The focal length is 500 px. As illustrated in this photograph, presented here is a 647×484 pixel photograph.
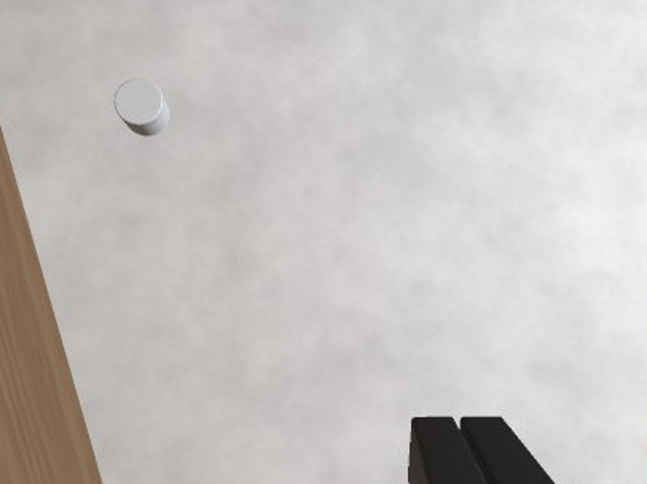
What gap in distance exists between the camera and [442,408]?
374 mm

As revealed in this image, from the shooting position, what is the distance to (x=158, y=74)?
358 millimetres

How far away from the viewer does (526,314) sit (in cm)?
38.7

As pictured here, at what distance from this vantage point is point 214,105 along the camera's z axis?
36.3 cm

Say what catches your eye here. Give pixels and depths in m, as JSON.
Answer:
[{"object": "cylinder", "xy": [142, 107], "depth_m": 0.326}]

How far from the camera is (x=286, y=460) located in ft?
1.165

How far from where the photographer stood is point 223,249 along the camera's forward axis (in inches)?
14.07
